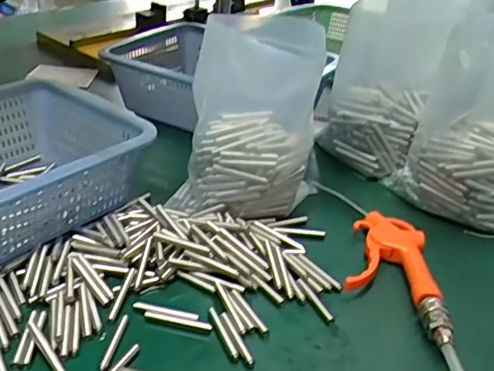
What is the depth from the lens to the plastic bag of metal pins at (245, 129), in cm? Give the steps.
Opposite edges: (286, 15), (241, 217)
True size across the line of sight ≈ 21.9 cm
Size in pixels = √((286 - 241)² + (217 - 15)²) = 207 px
Focal length ≈ 570 px
Distance from the camera = focal length × true size / size in pixels = 570 × 21.9 / 207 = 60.3 cm
